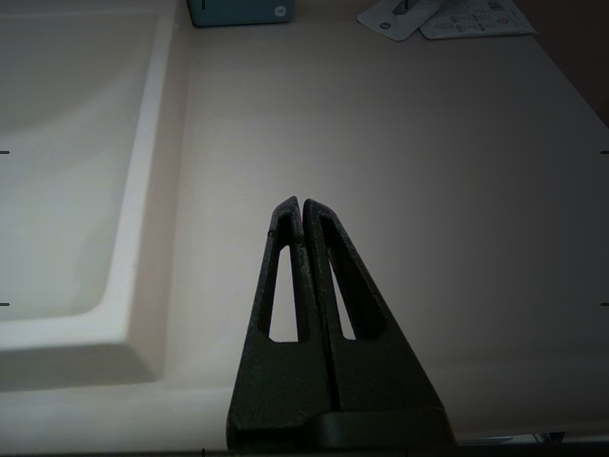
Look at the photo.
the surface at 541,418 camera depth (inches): 9.5
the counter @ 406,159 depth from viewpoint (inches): 13.7
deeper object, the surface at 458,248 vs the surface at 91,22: surface at 91,22
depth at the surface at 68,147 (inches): 15.6
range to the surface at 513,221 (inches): 12.4
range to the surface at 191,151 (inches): 13.6
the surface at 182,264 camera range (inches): 11.1
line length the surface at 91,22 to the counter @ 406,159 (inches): 12.7
